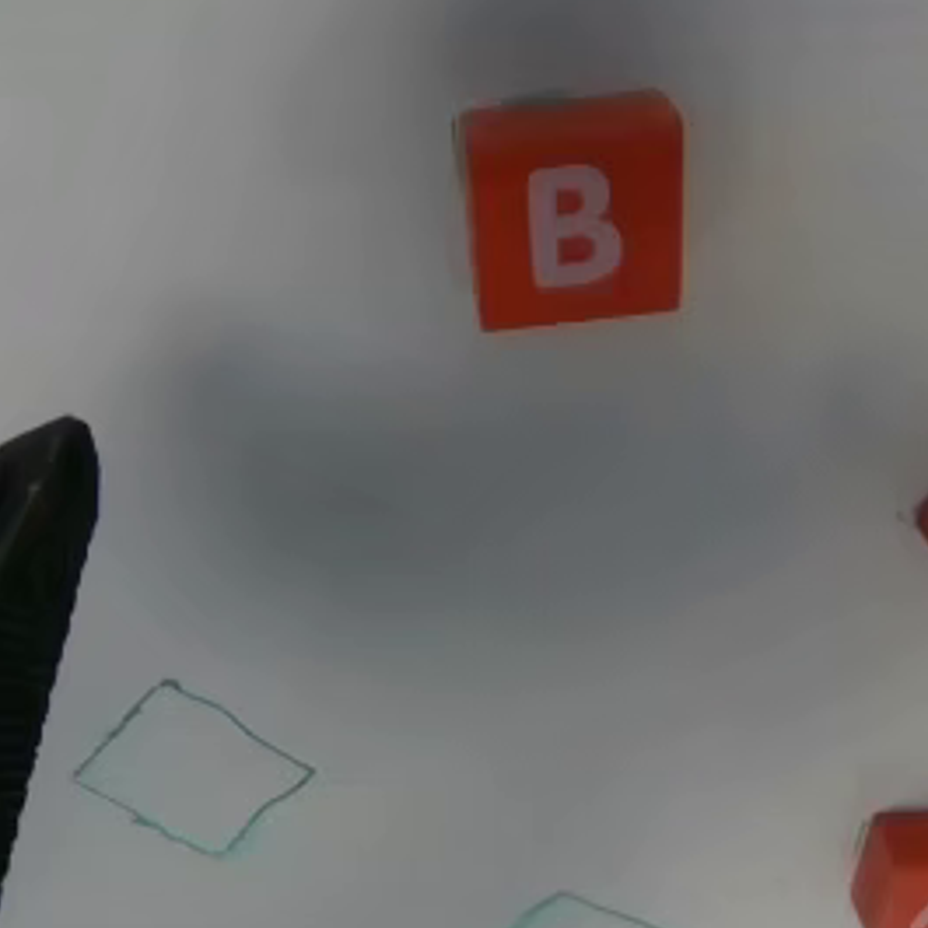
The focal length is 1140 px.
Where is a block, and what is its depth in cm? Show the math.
Location: (572, 166)
Opposite edges: (566, 98), (589, 321)
Size in the image = √((589 − 566)² + (321 − 98)²) = 224 px
Physical size ≈ 3.1 cm
Distance from the camera = focal length × physical size ÷ size in the image = 1140 × 3.1 ÷ 224 = 15.8 cm
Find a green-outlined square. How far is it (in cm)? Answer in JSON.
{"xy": [183, 768], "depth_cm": 23.7}
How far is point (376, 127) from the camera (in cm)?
16.6
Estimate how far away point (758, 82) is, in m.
0.165
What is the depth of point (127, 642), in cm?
21.7
